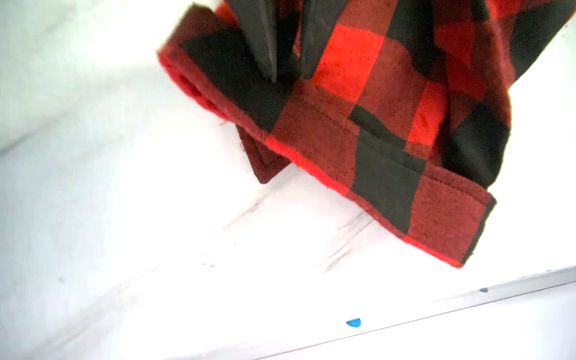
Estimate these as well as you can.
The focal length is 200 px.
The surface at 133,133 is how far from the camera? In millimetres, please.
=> 104 mm
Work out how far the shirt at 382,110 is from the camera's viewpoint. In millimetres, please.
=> 107 mm
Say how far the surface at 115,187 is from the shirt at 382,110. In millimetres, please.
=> 144 mm
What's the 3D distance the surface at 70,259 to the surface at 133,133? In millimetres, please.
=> 69 mm
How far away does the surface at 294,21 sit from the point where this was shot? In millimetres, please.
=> 84 mm
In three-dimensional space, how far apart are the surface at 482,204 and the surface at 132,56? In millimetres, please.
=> 183 mm
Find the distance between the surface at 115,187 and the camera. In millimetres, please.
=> 104 mm
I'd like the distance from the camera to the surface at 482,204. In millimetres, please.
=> 95 mm
